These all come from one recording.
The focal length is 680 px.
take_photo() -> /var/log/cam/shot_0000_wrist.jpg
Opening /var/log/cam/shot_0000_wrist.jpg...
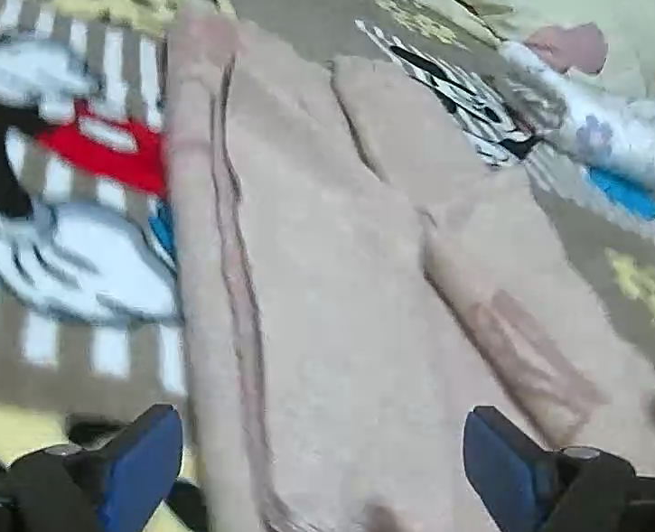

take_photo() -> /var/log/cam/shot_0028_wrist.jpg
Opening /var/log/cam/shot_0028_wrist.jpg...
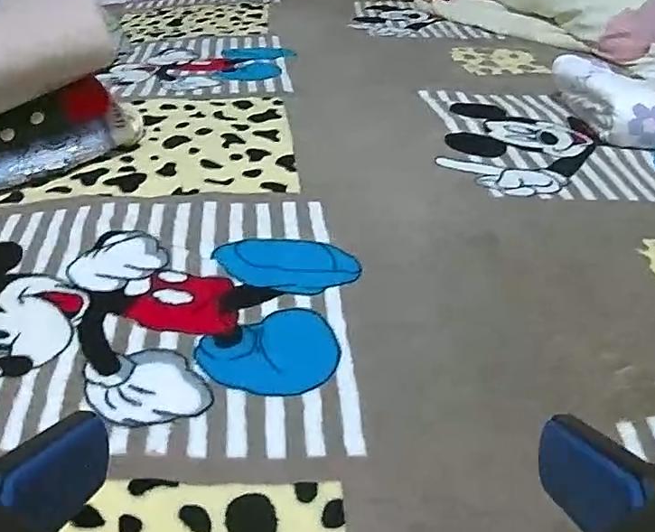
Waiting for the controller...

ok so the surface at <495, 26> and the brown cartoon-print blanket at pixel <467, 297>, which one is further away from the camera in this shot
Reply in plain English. Of the two, the surface at <495, 26> and the brown cartoon-print blanket at pixel <467, 297>, the farther is the surface at <495, 26>.
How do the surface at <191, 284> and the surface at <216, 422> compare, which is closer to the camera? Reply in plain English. Checking the surface at <191, 284> against the surface at <216, 422>, the one with less depth is the surface at <216, 422>.
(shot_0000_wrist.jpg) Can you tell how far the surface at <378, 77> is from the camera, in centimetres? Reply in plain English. The camera depth at the surface at <378, 77> is 49.2 centimeters.
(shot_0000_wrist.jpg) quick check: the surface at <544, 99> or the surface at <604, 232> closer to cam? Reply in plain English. Of the surface at <544, 99> and the surface at <604, 232>, the lower depth value goes to the surface at <604, 232>.
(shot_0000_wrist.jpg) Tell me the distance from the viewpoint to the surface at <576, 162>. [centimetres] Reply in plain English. Seen from the camera, the surface at <576, 162> lies at a depth of 70.2 centimeters.
